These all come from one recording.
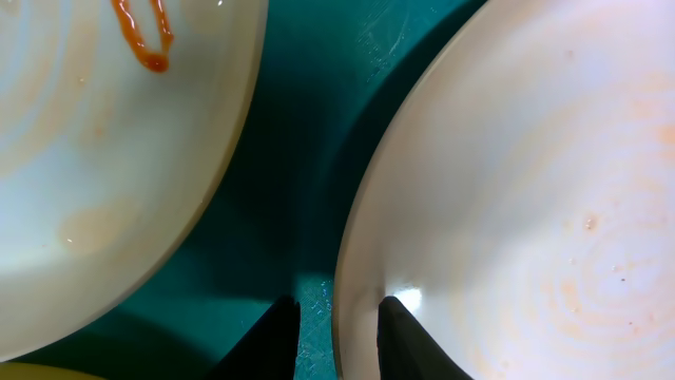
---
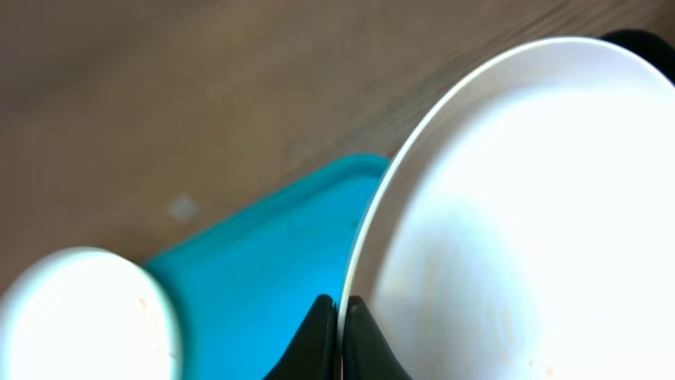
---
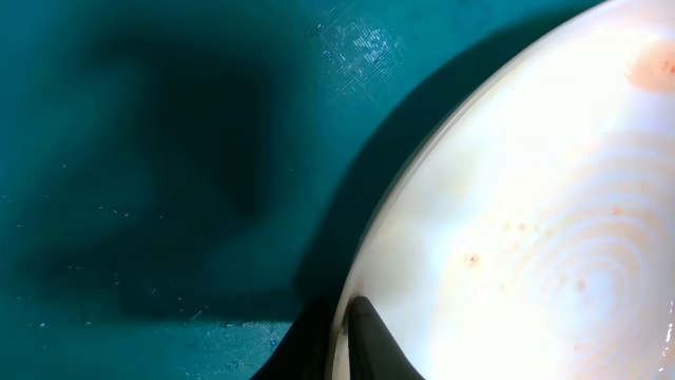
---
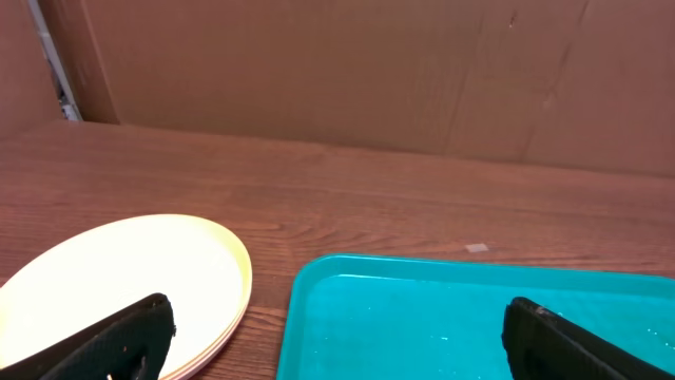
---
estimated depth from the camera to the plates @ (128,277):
0.307 m
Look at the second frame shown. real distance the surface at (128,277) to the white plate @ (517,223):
0.306 m
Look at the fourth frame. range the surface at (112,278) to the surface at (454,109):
0.526 m
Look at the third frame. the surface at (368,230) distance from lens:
0.094 m
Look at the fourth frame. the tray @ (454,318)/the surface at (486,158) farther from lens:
The surface at (486,158)
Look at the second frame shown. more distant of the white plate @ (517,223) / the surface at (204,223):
The surface at (204,223)
